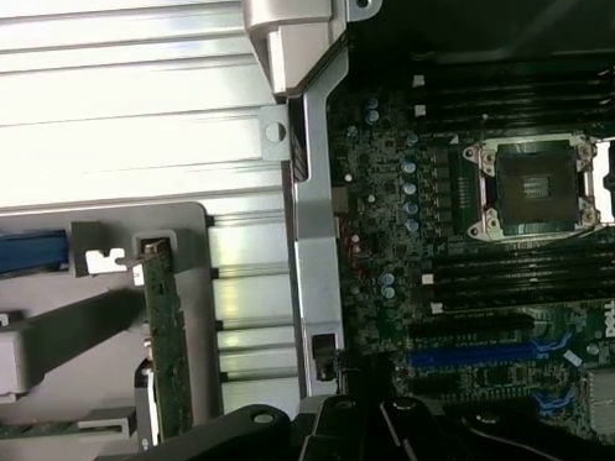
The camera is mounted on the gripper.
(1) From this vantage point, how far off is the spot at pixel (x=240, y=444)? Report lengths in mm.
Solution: 93 mm
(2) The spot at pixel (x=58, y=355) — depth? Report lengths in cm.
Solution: 26.6 cm
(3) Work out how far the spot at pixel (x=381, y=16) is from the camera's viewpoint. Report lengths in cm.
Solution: 20.4 cm
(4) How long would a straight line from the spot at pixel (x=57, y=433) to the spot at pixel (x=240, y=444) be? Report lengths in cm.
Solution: 32.2 cm
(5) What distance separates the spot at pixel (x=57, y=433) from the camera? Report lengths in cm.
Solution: 35.1 cm
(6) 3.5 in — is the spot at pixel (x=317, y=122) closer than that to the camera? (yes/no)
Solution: No
